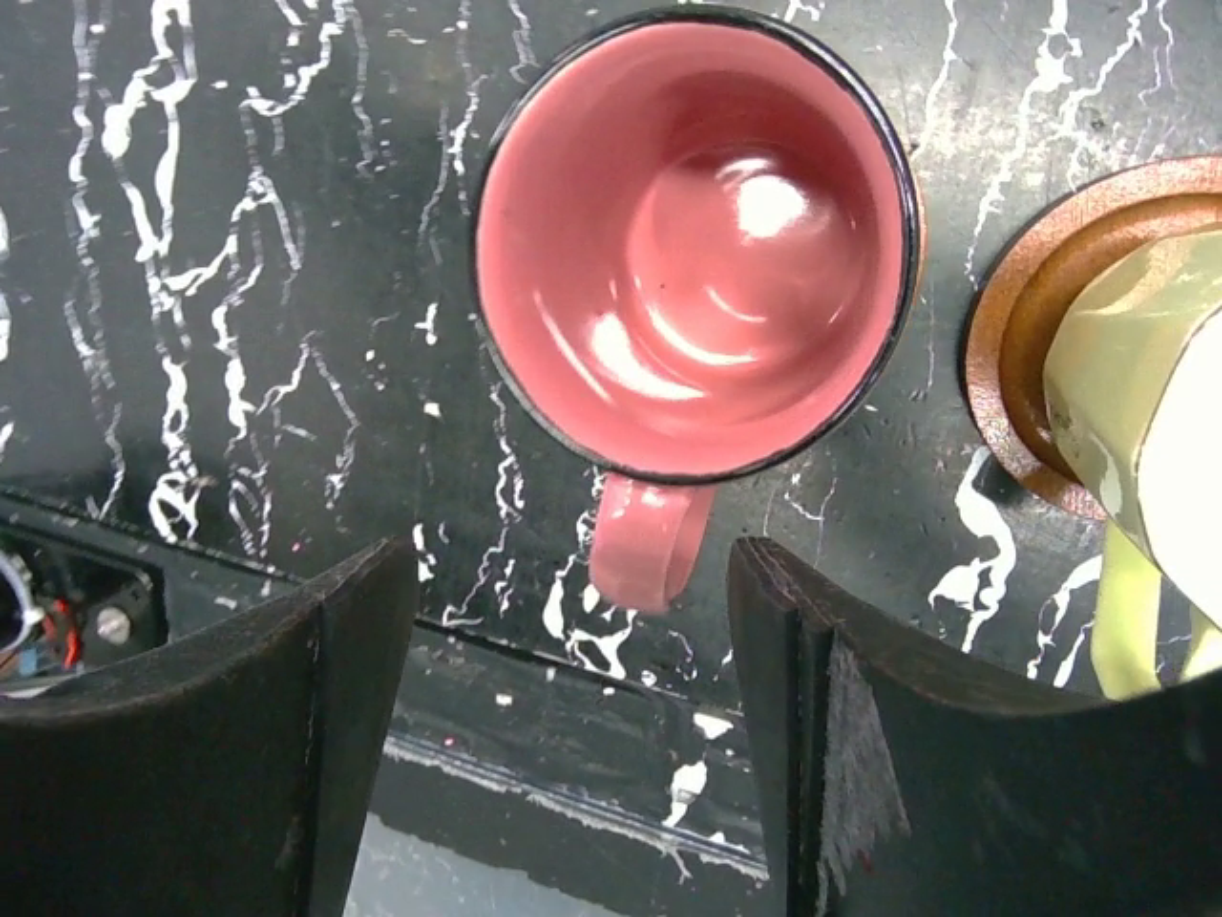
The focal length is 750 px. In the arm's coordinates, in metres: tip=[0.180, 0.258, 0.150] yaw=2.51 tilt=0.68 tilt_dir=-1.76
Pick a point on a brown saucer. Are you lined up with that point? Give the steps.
Brown saucer: pixel (1165, 199)
Spot straight below the gripper: (603, 517)
Offset right in the image ≈ 0.132 m
Offset up in the image ≈ 0.074 m
Image right, in the arm's axes = (cos(yaw), sin(yaw)) = (cos(2.51), sin(2.51)) = (-0.807, 0.590)
Image up, in the arm's axes = (-sin(yaw), cos(yaw)) = (-0.590, -0.807)
Move = offset right * image right + offset up * image up = 0.132 * (-0.807, 0.590) + 0.074 * (-0.590, -0.807) = (-0.150, 0.018) m
New position = tip + move = (0.180, 0.258) + (-0.150, 0.018) = (0.030, 0.276) m
Length of the move = sqrt((-0.150)^2 + 0.018^2) = 0.151 m
Lined up (within 0.02 m)? 0.151 >= 0.02, so no
